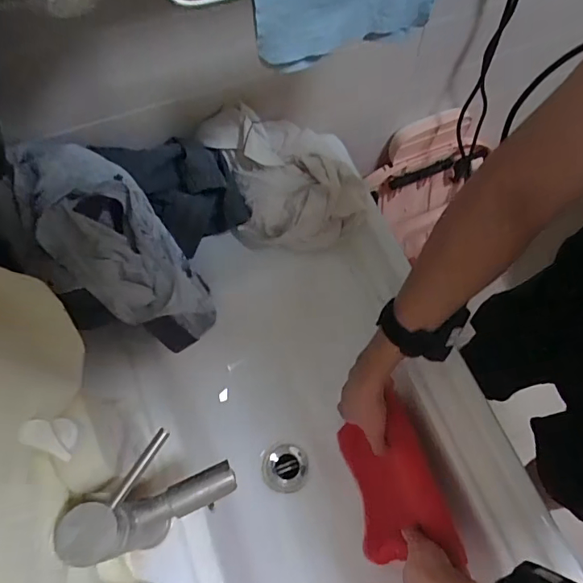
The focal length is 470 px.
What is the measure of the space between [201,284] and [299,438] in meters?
0.271

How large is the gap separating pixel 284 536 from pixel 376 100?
0.623 metres

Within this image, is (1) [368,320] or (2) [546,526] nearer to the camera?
(2) [546,526]

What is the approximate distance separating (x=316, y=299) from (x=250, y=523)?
1.019 feet

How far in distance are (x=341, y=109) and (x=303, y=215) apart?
0.200m

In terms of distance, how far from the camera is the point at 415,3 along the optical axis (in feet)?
1.272

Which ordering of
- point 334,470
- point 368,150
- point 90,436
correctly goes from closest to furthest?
point 90,436
point 334,470
point 368,150

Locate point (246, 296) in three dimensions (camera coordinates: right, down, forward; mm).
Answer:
(-61, 6, 642)

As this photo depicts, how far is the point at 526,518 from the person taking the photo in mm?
528

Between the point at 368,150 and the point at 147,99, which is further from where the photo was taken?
the point at 368,150

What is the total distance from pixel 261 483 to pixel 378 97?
577mm

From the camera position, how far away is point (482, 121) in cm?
75.9

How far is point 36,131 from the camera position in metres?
0.527

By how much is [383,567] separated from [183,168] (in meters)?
0.561

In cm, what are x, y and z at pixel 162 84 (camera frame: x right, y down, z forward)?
(-13.9, -22.4, 51.5)

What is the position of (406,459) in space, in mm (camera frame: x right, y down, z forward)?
(142, 207, 584)

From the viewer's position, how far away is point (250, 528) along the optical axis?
0.633m

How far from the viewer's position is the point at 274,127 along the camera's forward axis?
2.106 ft

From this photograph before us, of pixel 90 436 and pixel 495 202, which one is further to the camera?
pixel 90 436

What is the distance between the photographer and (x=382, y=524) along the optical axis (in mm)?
579

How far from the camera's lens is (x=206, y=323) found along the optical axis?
24.76 inches

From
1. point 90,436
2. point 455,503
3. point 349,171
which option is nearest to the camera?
point 90,436

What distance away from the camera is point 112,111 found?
1.740 ft
